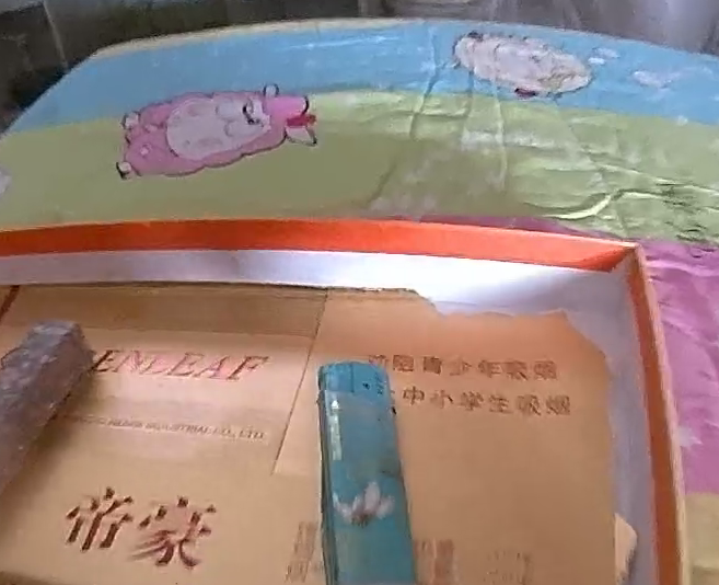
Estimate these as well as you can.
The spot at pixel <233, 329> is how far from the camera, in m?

Somewhere near 0.251 m.

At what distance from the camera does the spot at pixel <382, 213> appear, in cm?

The camera is 29.9 cm from the spot at pixel <382, 213>.

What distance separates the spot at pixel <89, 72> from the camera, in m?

Estimated at 0.497 m.

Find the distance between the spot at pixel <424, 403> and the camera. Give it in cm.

Looks like 21.4 cm.

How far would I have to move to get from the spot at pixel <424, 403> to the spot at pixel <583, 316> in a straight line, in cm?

Looks like 6.9 cm.

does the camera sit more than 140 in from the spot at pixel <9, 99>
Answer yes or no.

No

